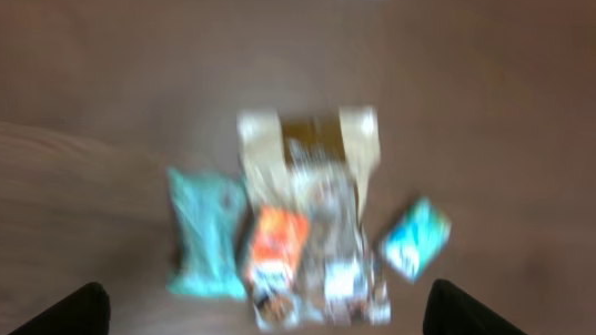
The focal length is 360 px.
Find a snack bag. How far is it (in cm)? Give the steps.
Position in the image: (208, 195)
Edge pixels: (207, 173), (207, 296)
Size in the image = 296 - 173 = 123 px
Physical size ~ 12.5 cm
Distance from the camera = focal length * physical size / size in the image = 360 * 12.5 / 123 = 36.6 cm
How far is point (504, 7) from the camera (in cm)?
45.8
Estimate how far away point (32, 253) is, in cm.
35.3
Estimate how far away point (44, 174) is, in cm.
35.4
